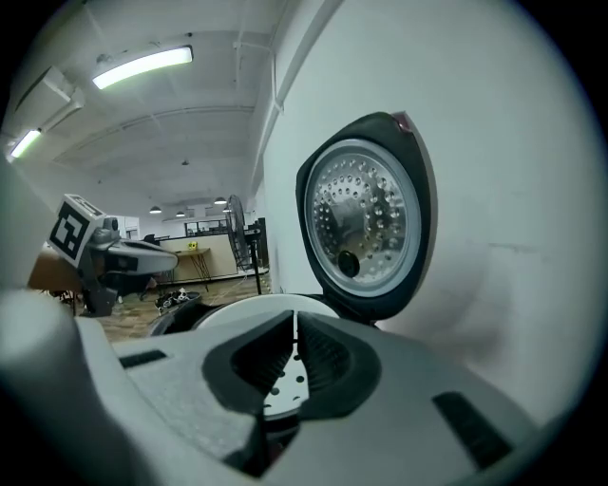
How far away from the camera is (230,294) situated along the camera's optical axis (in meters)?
2.276

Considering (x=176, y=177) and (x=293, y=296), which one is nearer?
(x=293, y=296)

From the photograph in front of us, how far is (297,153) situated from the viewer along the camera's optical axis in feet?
2.537

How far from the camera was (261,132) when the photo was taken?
170.0 centimetres

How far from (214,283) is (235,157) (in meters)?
3.592

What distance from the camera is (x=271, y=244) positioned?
1777mm

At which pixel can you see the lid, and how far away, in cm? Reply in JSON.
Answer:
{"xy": [366, 219], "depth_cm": 17.5}

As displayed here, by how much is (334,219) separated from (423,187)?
0.150m

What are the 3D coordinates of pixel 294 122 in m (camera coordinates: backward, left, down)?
(-0.766, 0.016, -0.773)

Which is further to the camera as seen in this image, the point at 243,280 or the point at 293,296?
the point at 243,280

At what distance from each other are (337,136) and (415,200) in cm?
13.2

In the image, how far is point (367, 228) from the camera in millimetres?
177

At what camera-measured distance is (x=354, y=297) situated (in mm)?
208

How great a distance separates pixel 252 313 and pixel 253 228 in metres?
1.169

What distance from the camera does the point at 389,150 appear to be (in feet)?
0.357

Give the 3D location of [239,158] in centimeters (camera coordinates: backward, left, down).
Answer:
(-386.3, 173.3, -256.6)

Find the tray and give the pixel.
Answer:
(282, 385)

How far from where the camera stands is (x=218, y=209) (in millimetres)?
5174
